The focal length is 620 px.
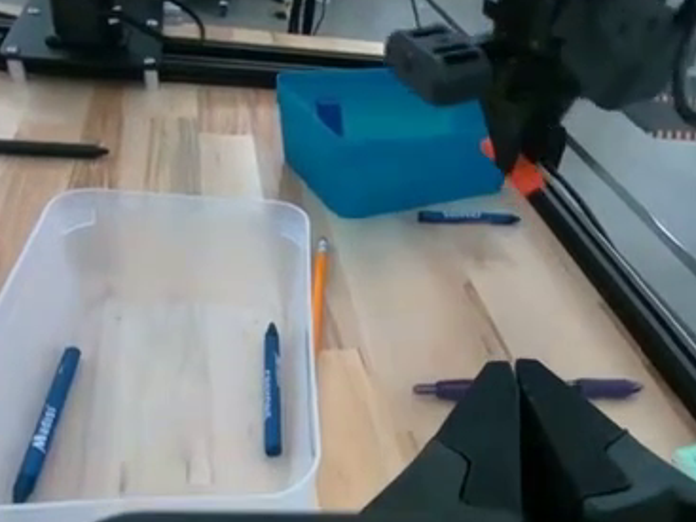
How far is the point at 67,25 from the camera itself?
59.1 centimetres

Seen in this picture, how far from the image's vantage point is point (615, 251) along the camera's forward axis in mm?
453

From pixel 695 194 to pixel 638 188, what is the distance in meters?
0.282

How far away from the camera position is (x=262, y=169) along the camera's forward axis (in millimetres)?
515

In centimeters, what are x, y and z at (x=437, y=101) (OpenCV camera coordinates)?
(4.6, -8.1, 31.3)

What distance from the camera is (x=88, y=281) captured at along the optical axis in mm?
361

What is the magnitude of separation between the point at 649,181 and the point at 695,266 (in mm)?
647

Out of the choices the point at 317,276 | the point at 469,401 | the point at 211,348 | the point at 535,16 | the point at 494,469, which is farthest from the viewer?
the point at 317,276

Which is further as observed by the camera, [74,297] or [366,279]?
[366,279]

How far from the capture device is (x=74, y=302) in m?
0.350

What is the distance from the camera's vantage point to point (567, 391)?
86mm

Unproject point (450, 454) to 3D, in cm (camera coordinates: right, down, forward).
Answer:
(1.2, 2.2, 6.8)

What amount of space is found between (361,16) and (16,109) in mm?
3249

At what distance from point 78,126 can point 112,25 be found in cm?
12.3

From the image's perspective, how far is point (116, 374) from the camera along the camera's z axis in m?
0.327

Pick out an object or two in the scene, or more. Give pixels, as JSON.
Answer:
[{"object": "orange pencil", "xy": [319, 295]}]

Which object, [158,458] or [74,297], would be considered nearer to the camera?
[158,458]

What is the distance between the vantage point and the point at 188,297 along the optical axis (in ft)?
1.244
